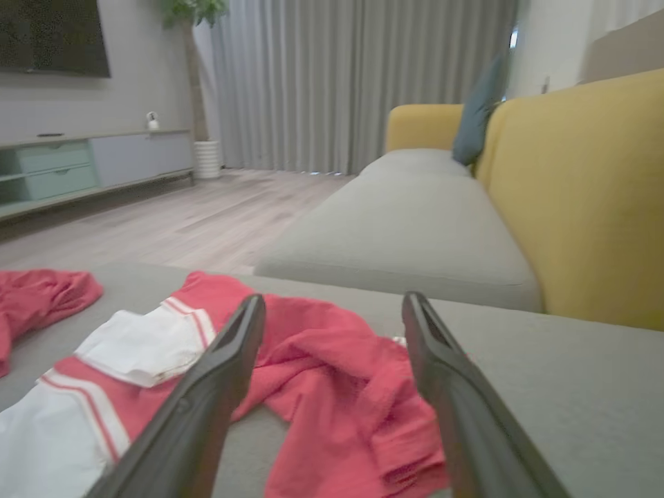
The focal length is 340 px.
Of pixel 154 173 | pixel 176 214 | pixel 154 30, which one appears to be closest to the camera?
pixel 176 214

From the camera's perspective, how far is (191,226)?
201.5cm

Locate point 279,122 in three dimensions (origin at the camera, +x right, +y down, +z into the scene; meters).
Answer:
(-0.594, -1.409, 3.923)

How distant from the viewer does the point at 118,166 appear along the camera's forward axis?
94.83 inches

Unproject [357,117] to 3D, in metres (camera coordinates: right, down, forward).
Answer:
(0.259, -1.356, 3.669)

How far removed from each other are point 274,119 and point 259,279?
3.757 metres

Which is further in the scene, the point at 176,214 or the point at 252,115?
the point at 252,115

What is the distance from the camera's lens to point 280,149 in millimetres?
4014

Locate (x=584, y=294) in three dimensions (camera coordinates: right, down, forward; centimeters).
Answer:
(39.0, 7.0, 52.1)

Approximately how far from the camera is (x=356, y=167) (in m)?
3.817

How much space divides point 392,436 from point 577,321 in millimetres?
332

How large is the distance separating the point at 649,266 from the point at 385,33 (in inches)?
140.01

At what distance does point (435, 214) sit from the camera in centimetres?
87.9

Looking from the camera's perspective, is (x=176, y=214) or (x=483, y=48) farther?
(x=483, y=48)

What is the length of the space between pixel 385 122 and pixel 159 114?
2.178 meters

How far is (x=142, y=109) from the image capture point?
3.049 meters

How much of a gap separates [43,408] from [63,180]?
2356 mm

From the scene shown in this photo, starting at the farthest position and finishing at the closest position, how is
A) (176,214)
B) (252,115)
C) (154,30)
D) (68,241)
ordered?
(252,115), (154,30), (176,214), (68,241)

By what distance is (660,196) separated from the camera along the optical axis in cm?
43.4

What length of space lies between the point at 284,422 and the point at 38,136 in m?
2.897

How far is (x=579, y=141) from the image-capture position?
1.952 ft

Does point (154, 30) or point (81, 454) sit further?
point (154, 30)

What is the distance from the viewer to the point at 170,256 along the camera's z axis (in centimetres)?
158.1
